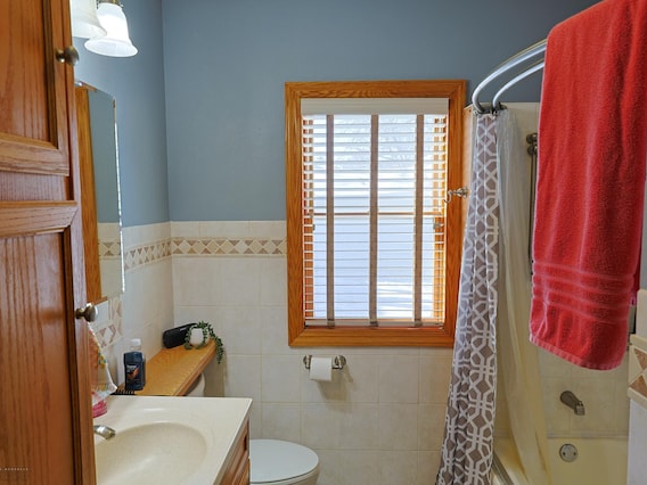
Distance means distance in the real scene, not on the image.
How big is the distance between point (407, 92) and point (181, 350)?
5.42ft

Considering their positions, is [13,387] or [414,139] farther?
[414,139]

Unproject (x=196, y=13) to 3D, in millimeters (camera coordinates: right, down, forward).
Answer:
(-620, -1122, 2109)

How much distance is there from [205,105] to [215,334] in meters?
1.17

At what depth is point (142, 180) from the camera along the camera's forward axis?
1895 millimetres

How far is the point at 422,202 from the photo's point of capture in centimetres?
217

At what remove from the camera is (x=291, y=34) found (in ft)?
6.91

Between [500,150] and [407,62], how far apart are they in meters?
0.68

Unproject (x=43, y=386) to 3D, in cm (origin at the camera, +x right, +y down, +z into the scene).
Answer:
(-38, 20, 59)

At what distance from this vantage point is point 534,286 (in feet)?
3.53

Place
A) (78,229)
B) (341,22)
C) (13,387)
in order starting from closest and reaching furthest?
1. (13,387)
2. (78,229)
3. (341,22)

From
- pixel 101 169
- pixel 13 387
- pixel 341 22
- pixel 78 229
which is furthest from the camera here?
pixel 341 22

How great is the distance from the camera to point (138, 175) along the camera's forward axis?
1.85 m

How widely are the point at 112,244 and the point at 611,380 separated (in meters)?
2.27

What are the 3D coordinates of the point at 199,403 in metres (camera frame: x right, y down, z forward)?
(-0.39, 0.51, 1.37)

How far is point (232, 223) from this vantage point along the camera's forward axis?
2213 millimetres

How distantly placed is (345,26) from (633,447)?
200 centimetres

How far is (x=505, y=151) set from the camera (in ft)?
5.77

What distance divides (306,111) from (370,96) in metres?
0.32

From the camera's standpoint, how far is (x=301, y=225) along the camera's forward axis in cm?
219

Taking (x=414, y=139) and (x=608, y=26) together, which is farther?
(x=414, y=139)

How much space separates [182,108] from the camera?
2162mm

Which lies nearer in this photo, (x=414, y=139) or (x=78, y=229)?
(x=78, y=229)
